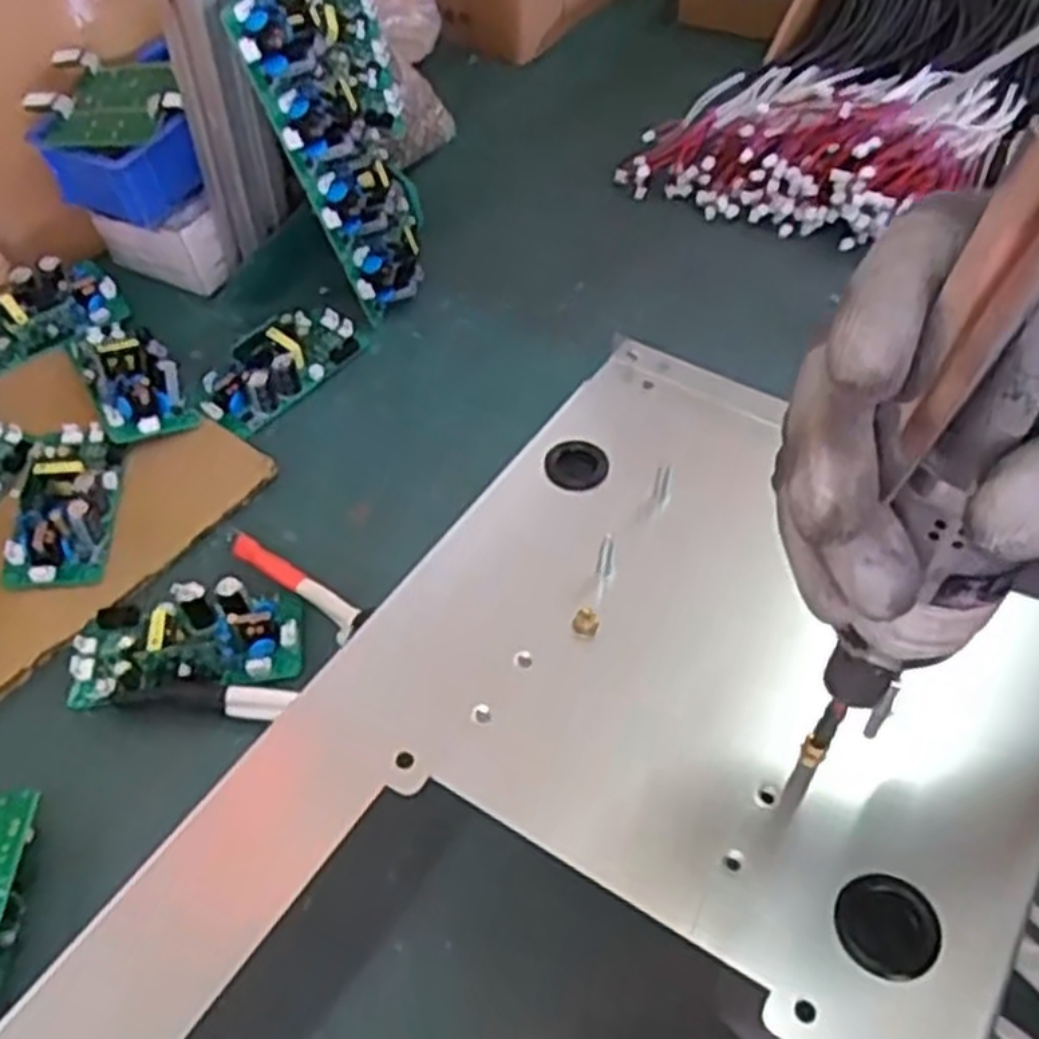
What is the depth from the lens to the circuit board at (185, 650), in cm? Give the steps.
Edge pixels: (69, 654), (302, 623)
True span across the view ≈ 12.2 cm
Apparent span = √((302 - 69)² + (654 - 623)²) = 235 px
Focal length ≈ 1010 px
Distance = focal length × true span / apparent span = 1010 × 12.2 / 235 = 52.4 cm
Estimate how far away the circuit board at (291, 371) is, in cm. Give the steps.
Edge pixels: (206, 416), (345, 315)
True span across the view ≈ 11.4 cm
Apparent span = √((345 - 206)² + (416 - 315)²) = 172 px
Distance = focal length × true span / apparent span = 1010 × 11.4 / 172 = 66.9 cm
